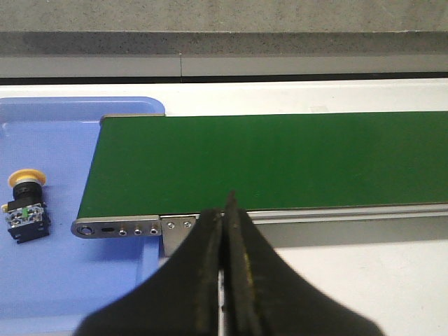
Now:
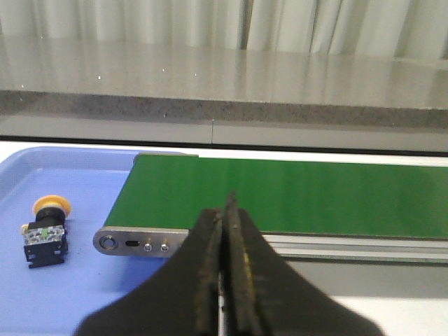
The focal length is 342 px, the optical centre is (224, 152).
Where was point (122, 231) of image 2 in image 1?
[97, 222]
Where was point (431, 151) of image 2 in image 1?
[402, 73]
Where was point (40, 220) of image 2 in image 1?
[17, 197]
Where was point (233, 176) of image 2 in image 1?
[201, 140]
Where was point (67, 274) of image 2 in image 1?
[54, 246]
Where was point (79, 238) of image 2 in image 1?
[59, 207]
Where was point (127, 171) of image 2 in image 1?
[96, 120]
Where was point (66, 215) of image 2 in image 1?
[42, 185]
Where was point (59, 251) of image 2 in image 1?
[42, 228]
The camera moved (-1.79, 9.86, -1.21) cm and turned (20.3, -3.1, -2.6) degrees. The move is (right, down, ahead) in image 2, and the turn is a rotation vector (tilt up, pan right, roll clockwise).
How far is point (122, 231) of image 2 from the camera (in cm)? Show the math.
Match in image 1: (97, 222)
Lens distortion: small
With the camera's turn undone = (97, 222) rotated by (-20.3, 3.1, 2.6) degrees = (94, 355)
Parallax in y = 355 - 231 = 124 px
Pixels from centre = 355 - 152 = 203 px
Depth = (focal length * move down - pixels from centre * move ahead) / parallax = (342 * 9.86 - 203 * (-1.21)) / 124 = (3372.12 - (-245.63)) / 124 = 3617.75 / 124 = 29.2 cm
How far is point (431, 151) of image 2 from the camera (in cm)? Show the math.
Match in image 1: (402, 73)
Lens distortion: small
With the camera's turn undone = (402, 73) rotated by (-20.3, 3.1, 2.6) degrees = (424, 204)
Parallax in y = 204 - 151 = 53 px
Pixels from centre = 204 - 152 = 52 px
Depth = (focal length * move down - pixels from centre * move ahead) / parallax = (342 * 9.86 - 52 * (-1.21)) / 53 = (3372.12 - (-62.92)) / 53 = 3435.04 / 53 = 64.8 cm
